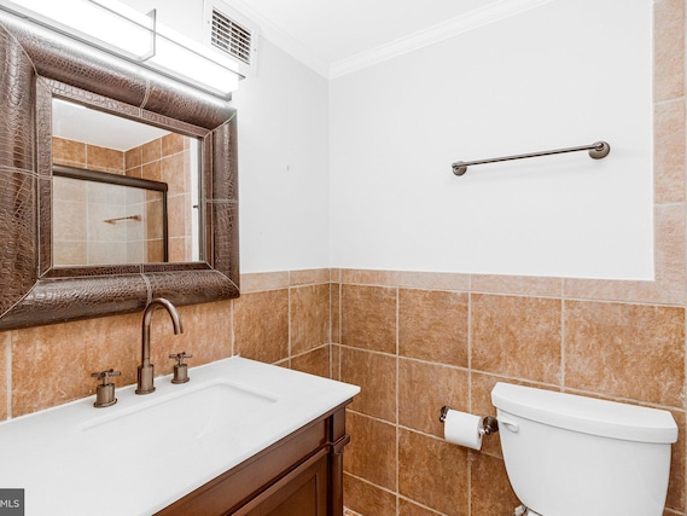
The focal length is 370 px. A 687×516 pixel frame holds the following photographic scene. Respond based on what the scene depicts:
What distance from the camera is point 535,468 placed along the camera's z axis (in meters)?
1.22

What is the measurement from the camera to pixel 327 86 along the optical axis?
191cm

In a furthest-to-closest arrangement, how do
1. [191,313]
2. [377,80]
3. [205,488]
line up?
[377,80], [191,313], [205,488]

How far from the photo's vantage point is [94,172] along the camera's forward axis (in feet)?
3.35

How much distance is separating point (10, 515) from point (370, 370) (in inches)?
54.4

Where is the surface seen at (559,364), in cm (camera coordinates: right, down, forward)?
(76, 37, 135)

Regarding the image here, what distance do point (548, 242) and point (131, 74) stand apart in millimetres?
1462

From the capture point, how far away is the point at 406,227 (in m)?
1.69

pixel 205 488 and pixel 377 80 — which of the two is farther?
pixel 377 80

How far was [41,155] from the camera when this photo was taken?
89cm

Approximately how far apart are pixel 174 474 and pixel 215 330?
0.69 meters

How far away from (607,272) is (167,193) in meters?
1.47

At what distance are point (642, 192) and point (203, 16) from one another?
1.56 m

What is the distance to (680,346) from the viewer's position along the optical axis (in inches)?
46.4

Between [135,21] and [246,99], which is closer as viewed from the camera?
[135,21]

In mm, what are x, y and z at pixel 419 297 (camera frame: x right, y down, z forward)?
(326, 173, 1636)

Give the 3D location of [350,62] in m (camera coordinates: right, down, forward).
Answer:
(0.03, -0.95, 1.82)

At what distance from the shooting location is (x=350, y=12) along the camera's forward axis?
1.47 metres

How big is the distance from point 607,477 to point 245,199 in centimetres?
148

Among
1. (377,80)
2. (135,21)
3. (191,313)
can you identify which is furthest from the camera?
(377,80)

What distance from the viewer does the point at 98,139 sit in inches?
40.2

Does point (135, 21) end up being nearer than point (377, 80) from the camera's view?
Yes

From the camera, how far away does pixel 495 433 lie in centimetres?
146
